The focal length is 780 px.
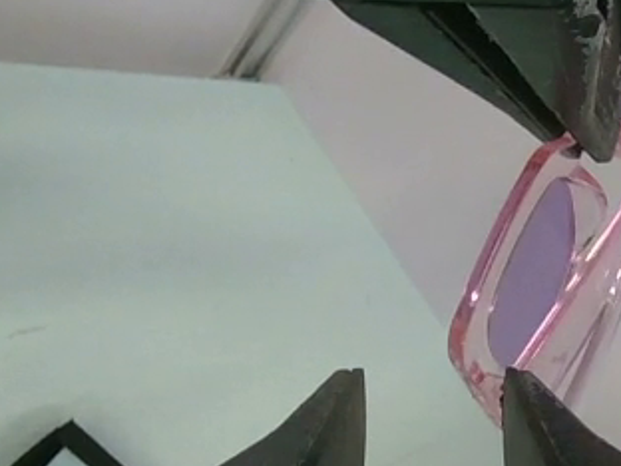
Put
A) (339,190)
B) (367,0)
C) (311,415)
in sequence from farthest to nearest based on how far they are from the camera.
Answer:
(339,190)
(367,0)
(311,415)

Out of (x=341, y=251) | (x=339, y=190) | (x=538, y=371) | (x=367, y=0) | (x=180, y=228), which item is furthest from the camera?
(x=339, y=190)

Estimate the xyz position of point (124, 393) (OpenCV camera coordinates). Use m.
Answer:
(-0.119, 0.105, 0.524)

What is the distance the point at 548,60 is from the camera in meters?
0.15

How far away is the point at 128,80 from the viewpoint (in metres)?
0.75

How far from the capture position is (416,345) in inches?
28.18

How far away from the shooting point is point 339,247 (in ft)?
2.46

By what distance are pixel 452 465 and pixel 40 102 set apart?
0.44 metres

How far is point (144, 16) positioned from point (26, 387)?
1.330 ft

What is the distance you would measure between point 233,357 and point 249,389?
0.03 m

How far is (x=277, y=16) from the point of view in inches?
33.00

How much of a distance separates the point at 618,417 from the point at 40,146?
1.701ft

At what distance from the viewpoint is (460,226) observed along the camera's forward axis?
732mm

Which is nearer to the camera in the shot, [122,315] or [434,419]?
[122,315]

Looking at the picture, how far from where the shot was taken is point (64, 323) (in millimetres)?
537

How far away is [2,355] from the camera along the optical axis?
49.9 centimetres

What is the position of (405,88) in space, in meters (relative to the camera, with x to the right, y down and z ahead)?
(0.093, -0.139, 0.760)

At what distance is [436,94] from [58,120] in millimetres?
326

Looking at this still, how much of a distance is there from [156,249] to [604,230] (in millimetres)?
479

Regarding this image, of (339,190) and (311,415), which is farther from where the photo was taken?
(339,190)

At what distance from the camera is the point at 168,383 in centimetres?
54.7

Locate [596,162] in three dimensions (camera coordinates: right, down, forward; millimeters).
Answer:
(70, -18, 184)

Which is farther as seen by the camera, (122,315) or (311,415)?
(122,315)
